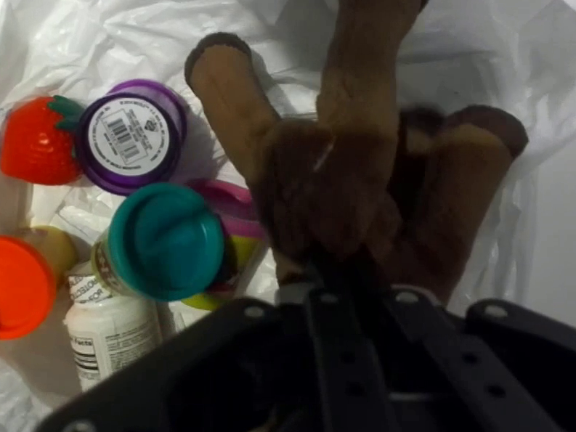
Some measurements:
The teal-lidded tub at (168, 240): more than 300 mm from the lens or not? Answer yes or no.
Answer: no
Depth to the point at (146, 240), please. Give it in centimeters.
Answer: about 22.4 cm
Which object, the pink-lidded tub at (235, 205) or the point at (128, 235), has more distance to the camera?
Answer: the pink-lidded tub at (235, 205)
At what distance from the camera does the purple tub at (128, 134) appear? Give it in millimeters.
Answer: about 231 mm
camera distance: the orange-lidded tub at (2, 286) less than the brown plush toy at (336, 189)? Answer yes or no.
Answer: no
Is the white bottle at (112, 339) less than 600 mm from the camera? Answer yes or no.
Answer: yes
